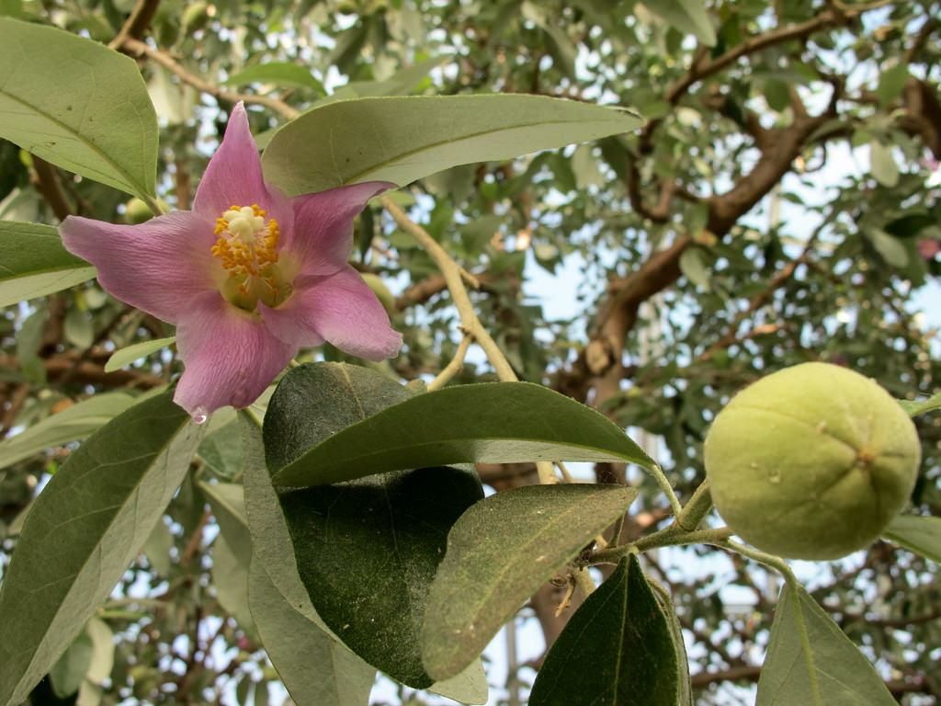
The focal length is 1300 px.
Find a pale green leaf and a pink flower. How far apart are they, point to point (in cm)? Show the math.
Pale green leaf: at (425, 136), depth ≈ 20.7 cm
Pink flower: at (243, 276), depth ≈ 21.8 cm
Offset in the image plane ≈ 3.8 cm
Depth offset = 21.8 − 20.7 = 1.1 cm
Distance = √(offset in the image plane² + depth offset²) = √(3.8² + 1.1²) = 4.0 cm
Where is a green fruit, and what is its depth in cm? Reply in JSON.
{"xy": [812, 462], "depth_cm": 16.6}
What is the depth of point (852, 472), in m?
0.166
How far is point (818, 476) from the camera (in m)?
0.166
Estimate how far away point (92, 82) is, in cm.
20.6
